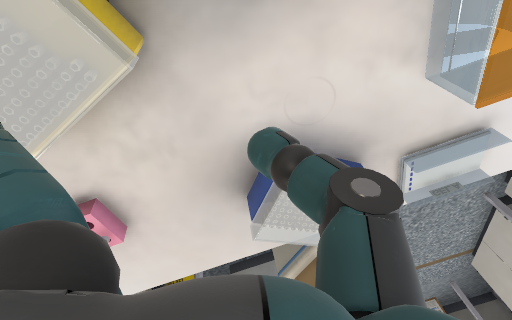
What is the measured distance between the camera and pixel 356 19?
219 millimetres

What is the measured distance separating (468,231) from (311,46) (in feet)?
9.578

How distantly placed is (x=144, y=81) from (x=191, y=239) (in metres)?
0.221

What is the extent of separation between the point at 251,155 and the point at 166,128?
0.407ft

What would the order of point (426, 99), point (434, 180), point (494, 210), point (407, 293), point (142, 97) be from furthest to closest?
point (494, 210)
point (434, 180)
point (426, 99)
point (142, 97)
point (407, 293)

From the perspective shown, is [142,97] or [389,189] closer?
[389,189]

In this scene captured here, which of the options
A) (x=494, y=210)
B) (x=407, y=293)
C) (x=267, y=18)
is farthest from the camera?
(x=494, y=210)

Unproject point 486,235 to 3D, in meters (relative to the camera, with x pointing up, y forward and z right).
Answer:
(-0.639, 2.261, 1.950)

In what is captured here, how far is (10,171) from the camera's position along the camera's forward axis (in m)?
0.057

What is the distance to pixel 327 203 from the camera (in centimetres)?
12.2

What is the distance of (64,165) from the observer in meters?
0.258

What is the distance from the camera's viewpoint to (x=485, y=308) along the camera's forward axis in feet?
11.141

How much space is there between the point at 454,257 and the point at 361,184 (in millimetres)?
3324

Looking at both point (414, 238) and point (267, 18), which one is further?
point (414, 238)

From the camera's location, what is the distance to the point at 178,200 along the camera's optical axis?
0.312 meters

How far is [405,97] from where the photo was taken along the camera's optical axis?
0.903ft

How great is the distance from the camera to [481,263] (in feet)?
8.063

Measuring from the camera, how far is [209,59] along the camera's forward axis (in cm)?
21.9

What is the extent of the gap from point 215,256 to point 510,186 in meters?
2.333

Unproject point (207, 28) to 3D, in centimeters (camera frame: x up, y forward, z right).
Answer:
(10.1, 20.5, -3.7)

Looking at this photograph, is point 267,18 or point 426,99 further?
point 426,99

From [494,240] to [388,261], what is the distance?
290.8cm

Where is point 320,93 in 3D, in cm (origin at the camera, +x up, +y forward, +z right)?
(6.4, 25.6, 6.2)
